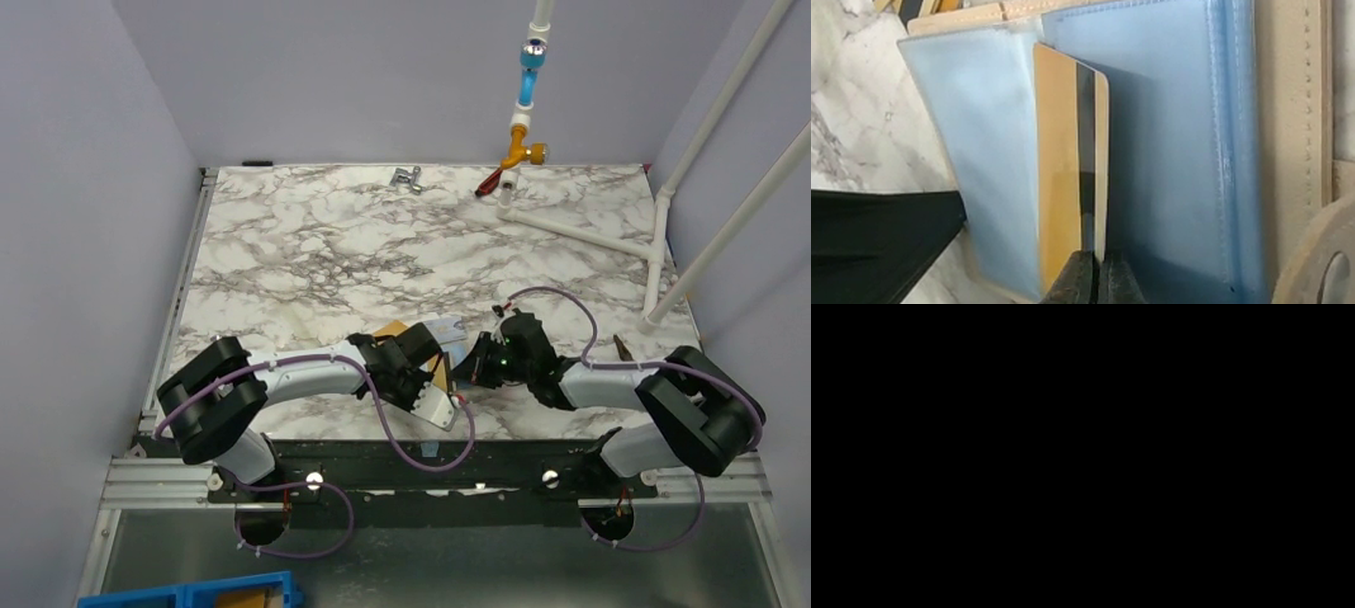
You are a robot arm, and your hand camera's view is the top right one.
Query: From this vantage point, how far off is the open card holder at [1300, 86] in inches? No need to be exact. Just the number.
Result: 4
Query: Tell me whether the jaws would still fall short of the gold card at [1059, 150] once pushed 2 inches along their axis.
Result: no
